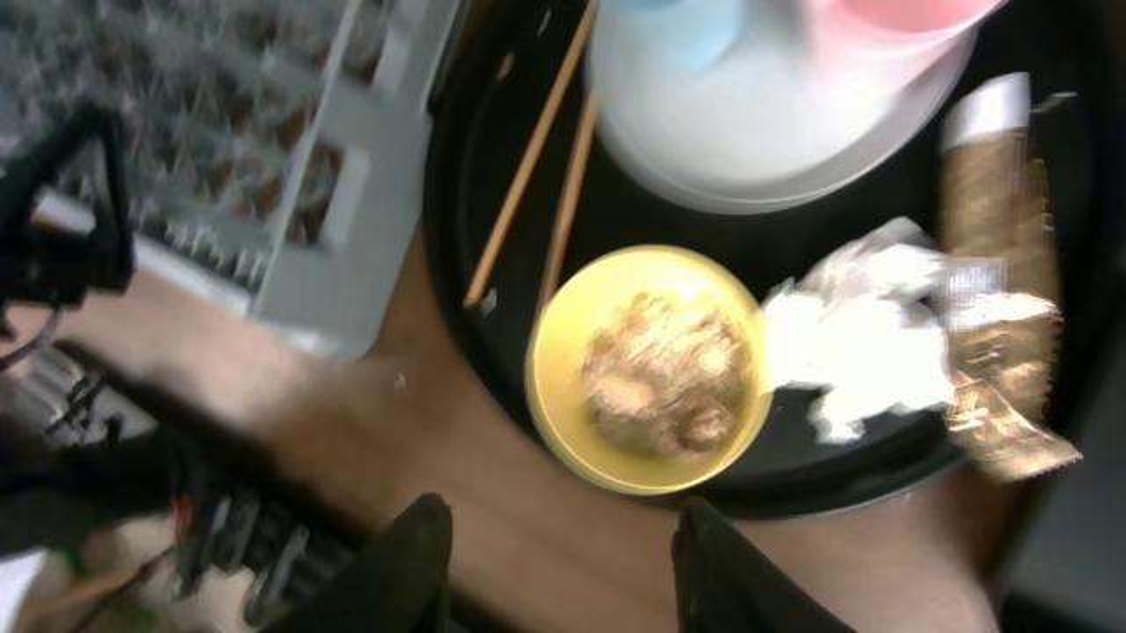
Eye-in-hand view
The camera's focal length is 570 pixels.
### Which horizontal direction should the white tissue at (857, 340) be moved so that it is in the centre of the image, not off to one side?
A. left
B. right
A. left

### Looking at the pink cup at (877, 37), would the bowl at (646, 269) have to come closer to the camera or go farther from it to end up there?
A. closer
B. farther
A. closer

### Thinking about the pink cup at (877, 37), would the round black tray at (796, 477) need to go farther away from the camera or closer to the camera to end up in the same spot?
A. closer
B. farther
A. closer

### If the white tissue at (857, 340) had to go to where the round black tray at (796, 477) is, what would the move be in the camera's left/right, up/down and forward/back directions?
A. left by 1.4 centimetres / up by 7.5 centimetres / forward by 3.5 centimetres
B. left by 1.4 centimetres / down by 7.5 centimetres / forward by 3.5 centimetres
B. left by 1.4 centimetres / down by 7.5 centimetres / forward by 3.5 centimetres

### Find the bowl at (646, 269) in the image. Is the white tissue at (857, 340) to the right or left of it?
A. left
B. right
B. right

